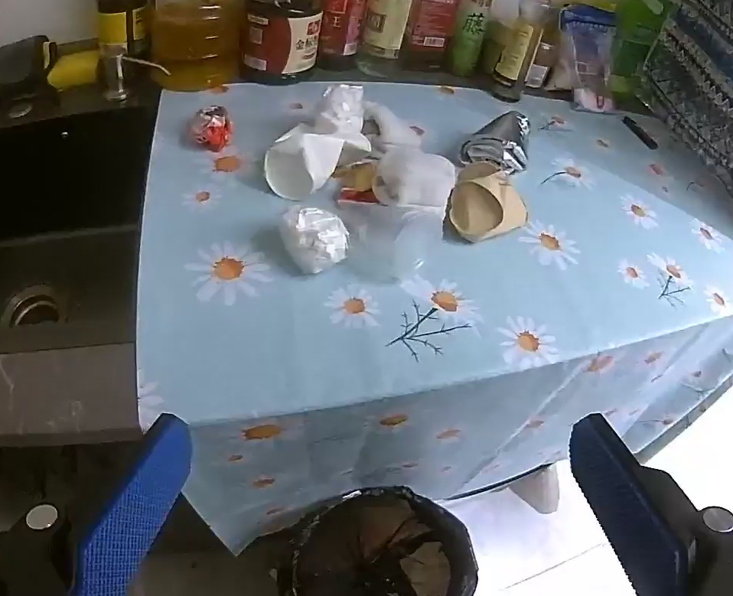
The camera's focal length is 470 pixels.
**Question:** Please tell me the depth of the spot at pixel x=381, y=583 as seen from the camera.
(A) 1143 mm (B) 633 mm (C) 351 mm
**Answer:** (B) 633 mm

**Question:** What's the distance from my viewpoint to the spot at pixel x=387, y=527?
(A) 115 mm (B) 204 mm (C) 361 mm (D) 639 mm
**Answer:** (D) 639 mm

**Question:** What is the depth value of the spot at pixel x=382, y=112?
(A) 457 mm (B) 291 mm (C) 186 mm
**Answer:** (A) 457 mm

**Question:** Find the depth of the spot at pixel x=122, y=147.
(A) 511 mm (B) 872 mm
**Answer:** (A) 511 mm

